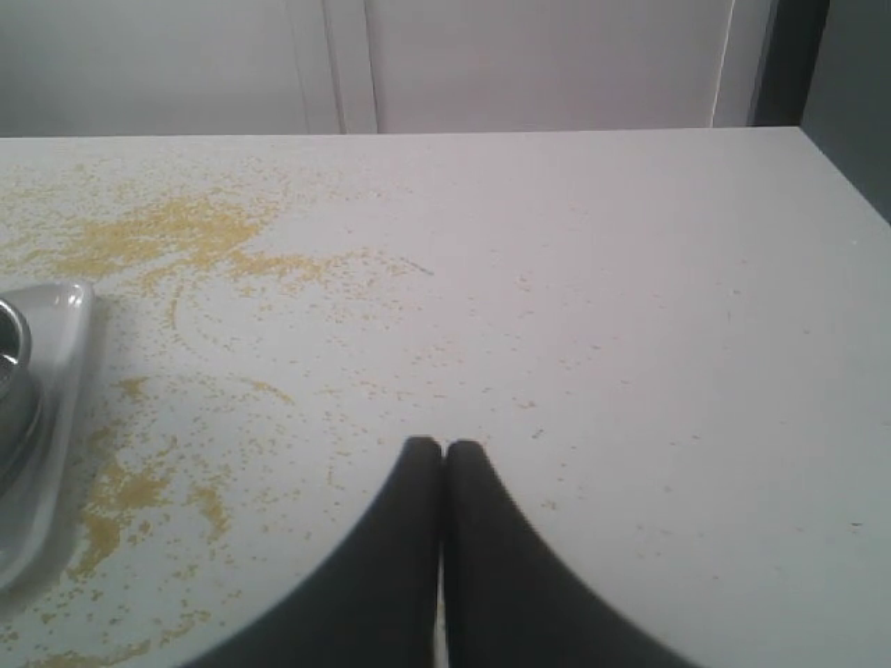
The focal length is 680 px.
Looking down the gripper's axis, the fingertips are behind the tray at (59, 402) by twenty-five centimetres.
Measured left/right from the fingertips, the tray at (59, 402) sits twenty-two centimetres left.
